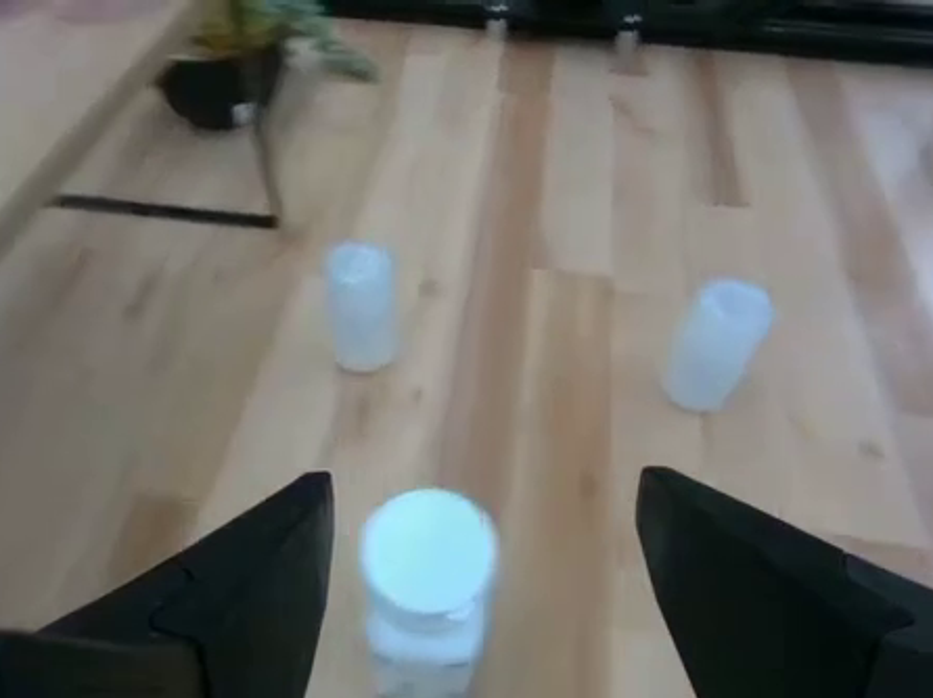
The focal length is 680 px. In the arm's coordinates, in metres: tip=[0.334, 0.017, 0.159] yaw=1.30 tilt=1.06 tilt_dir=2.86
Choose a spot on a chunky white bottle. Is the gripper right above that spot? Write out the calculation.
Chunky white bottle: pixel (427, 592)
Spot straight below the gripper: below the picture
Error right in the picture ≈ -0.007 m
Error up in the picture ≈ 0.022 m
Picture right, in the arm's axes = (cos(yaw), sin(yaw)) = (cos(1.30), sin(1.30)) = (0.267, 0.964)
Picture up, in the arm's axes = (-sin(yaw), cos(yaw)) = (-0.964, 0.267)
Move = error right × picture right + error up × picture up = -0.007 × (0.267, 0.964) + 0.022 × (-0.964, 0.267) = (-0.023, -0.001) m
New position = tip + move = (0.334, 0.017) + (-0.023, -0.001) = (0.311, 0.016) m
Distance to move = √((-0.023)² + (-0.001)²) = 0.023 m
Lined up (within 0.02 m)? 0.023 ≥ 0.02, so no
